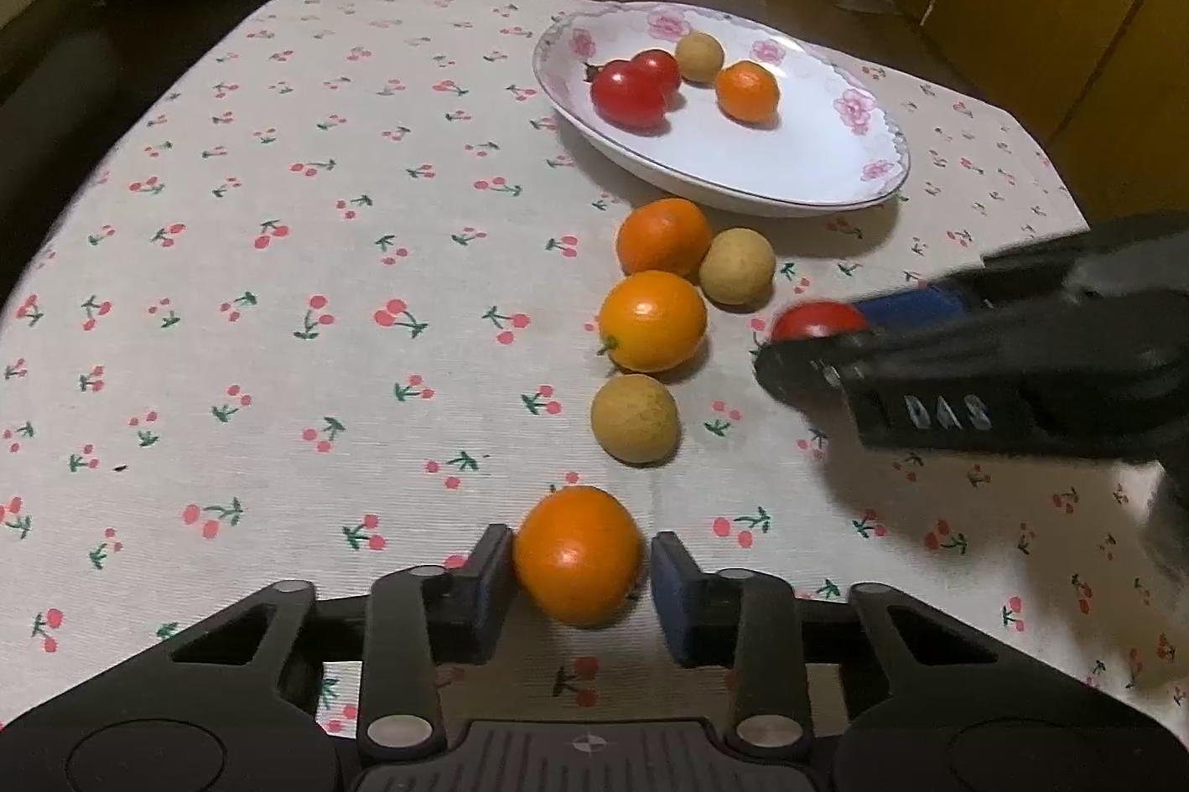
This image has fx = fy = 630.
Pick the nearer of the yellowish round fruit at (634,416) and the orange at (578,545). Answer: The orange
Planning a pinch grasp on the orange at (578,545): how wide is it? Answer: Approximately 30 millimetres
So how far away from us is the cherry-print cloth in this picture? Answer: Approximately 197 millimetres
